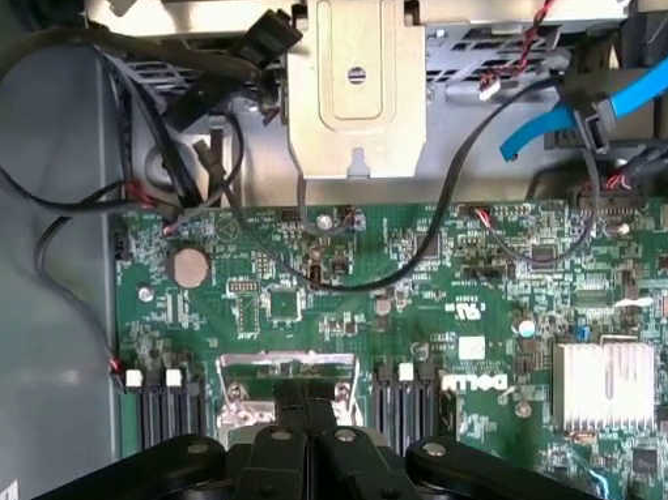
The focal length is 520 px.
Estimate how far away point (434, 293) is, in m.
0.264
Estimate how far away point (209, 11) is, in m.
0.186
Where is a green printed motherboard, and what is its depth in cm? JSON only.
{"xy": [276, 304], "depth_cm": 26.9}
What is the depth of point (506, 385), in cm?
26.4
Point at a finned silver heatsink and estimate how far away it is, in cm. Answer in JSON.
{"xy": [603, 385], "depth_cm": 25.1}
